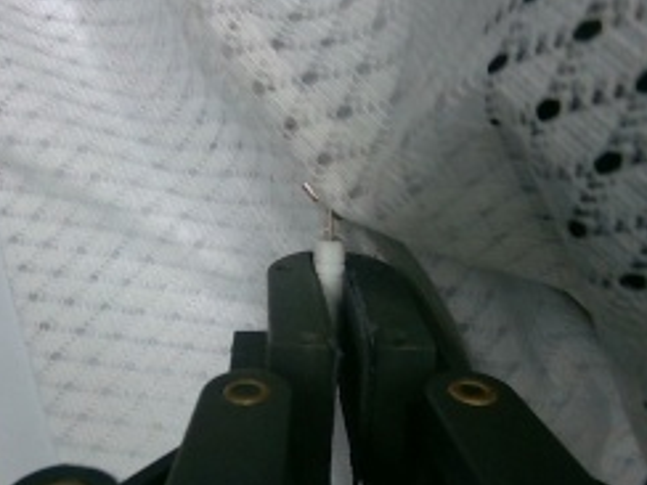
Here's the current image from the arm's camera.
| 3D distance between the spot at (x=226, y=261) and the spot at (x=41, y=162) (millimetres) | 51 |
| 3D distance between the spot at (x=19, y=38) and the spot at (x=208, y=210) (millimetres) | 65 |
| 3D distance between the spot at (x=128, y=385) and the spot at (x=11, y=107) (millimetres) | 72 |
